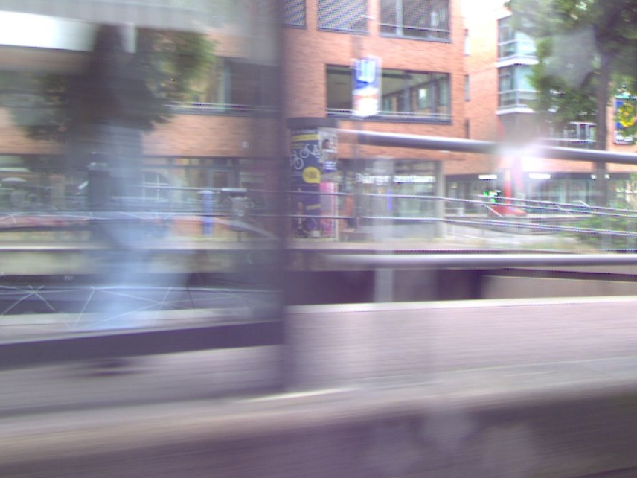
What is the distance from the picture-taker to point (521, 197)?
52.1 meters

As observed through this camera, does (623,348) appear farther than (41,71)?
Yes

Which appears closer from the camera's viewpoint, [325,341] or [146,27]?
[146,27]

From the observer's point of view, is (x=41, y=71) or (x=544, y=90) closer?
(x=41, y=71)

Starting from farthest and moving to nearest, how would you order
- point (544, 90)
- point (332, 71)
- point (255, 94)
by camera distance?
1. point (332, 71)
2. point (544, 90)
3. point (255, 94)

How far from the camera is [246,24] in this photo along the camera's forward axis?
242 centimetres

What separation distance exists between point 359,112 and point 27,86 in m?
11.7

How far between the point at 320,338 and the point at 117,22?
2.31 m

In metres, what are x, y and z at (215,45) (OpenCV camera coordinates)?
(-0.34, -0.62, 2.45)

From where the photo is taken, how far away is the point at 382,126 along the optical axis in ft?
102

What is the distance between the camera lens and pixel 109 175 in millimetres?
2923

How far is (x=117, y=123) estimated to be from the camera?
2.81m

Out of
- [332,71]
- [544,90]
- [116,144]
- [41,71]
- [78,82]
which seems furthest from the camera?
[332,71]

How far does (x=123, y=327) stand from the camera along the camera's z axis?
115 inches

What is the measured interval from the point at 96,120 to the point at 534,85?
77.5 ft

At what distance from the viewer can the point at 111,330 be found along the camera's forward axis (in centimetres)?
292

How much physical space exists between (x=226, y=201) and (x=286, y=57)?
0.71m

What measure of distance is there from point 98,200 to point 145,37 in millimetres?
753

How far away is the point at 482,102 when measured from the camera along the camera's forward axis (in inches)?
2041

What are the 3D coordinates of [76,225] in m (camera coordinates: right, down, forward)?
(-0.96, -0.05, 3.02)

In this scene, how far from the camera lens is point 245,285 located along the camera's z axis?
247 centimetres

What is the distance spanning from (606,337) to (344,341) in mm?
1576

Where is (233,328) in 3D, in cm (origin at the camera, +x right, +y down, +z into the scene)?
(-31, 32, 279)
